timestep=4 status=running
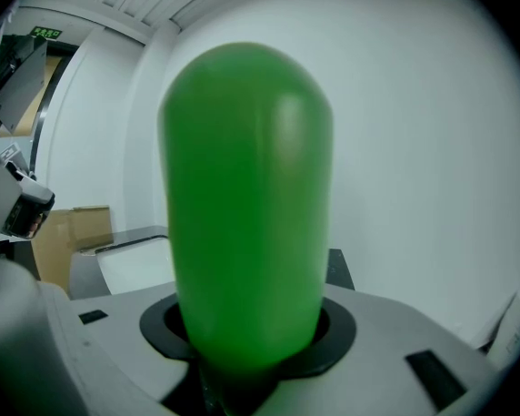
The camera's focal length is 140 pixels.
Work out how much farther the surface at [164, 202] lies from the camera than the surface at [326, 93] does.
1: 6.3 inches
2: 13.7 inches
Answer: 2
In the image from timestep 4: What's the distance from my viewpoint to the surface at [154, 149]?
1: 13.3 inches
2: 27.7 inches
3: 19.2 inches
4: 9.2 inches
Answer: 2
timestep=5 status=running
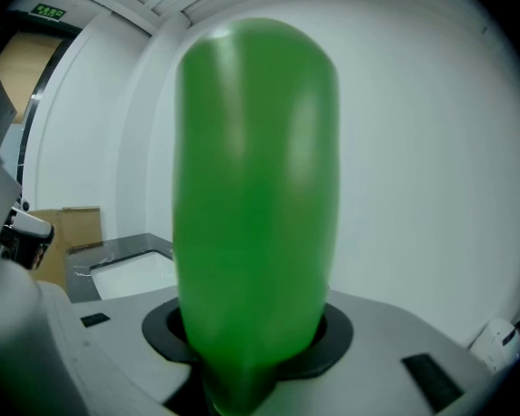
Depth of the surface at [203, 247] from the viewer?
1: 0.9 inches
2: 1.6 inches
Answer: 2
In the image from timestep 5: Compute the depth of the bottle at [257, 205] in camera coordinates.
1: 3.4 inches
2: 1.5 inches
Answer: 2
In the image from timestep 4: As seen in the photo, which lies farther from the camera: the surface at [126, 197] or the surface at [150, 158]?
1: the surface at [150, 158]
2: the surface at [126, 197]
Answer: 1
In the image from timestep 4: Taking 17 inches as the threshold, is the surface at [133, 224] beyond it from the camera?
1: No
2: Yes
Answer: 2
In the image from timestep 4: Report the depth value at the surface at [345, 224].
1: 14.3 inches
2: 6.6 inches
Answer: 1
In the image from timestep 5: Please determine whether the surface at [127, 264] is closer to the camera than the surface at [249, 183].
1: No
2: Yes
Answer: 1
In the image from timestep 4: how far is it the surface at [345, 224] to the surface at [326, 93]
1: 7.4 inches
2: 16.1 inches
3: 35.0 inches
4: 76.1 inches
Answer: 2
